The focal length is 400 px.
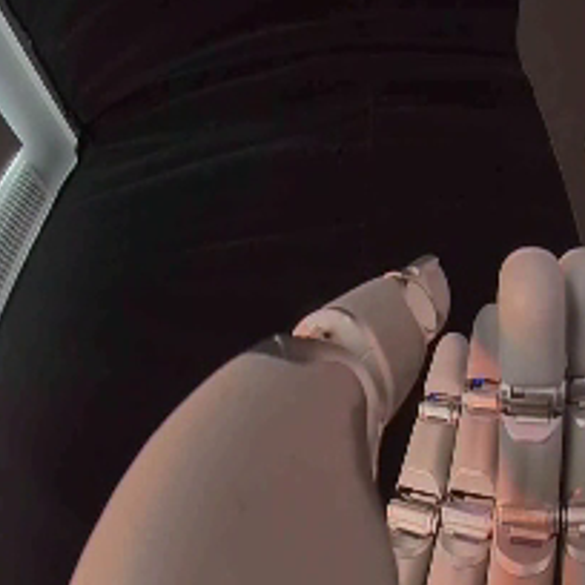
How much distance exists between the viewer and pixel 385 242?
0.804 metres

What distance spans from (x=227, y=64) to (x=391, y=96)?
2.034 feet

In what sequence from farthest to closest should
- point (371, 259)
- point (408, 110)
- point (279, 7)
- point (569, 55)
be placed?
1. point (279, 7)
2. point (408, 110)
3. point (371, 259)
4. point (569, 55)

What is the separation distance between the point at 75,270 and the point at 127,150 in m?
0.456

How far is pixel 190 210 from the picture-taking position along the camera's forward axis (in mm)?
1093

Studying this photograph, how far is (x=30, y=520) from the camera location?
77.7 cm

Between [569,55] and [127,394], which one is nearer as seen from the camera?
[569,55]

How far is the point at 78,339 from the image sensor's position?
101.3cm

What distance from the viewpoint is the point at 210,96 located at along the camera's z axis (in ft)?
4.428

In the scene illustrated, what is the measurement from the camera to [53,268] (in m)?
1.263

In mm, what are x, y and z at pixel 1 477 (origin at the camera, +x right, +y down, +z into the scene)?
(-826, 349, 878)

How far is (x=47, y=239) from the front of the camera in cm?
138.6

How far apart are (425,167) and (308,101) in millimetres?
426

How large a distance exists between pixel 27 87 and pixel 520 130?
1.975 m

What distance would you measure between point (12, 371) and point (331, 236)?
1025 mm

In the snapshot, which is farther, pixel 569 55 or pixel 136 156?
pixel 136 156

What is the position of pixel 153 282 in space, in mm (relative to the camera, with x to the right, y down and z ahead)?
(-359, -32, 1002)

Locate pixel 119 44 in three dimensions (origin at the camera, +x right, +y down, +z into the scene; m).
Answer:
(-0.711, -0.850, 1.494)

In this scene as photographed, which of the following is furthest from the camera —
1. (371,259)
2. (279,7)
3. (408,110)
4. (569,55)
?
(279,7)

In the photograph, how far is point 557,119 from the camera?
0.436 metres

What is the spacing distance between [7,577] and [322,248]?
100.0 cm

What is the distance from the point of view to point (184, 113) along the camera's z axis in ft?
4.475

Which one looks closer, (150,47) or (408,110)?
(408,110)
